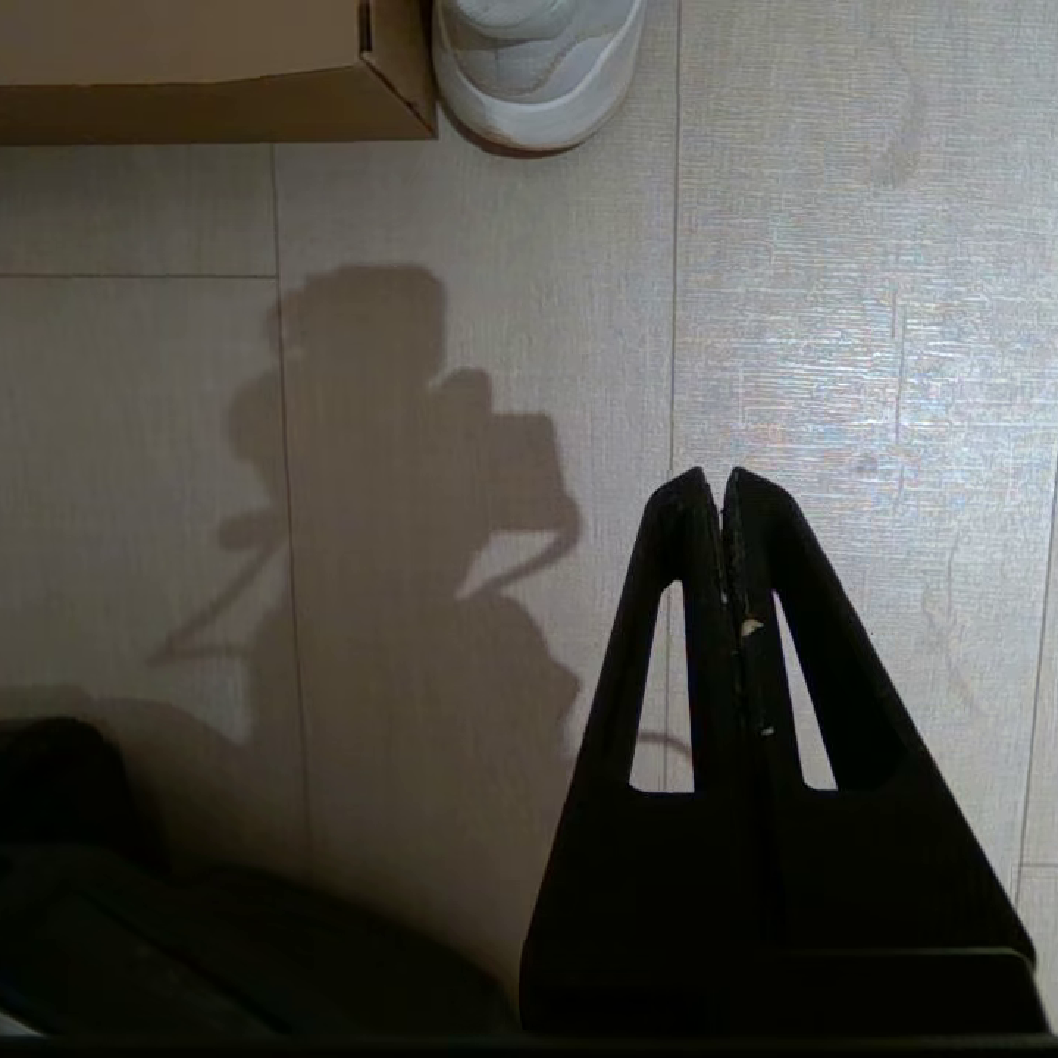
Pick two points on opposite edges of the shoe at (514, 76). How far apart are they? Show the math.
True size: about 8.9 cm
Opposite edges: (437, 76), (632, 76)
Size in pixels = 632 - 437 = 195 px
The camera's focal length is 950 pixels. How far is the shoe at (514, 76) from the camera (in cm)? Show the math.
Distance from the camera = focal length * true size / size in pixels = 950 * 8.9 / 195 = 43.4 cm
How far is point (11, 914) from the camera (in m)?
0.33
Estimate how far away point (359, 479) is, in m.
0.49
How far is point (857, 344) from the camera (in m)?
0.47
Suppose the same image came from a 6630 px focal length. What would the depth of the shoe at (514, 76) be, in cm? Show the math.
Distance from the camera = focal length * true size / size in pixels = 6630 * 8.9 / 195 = 302.6 cm
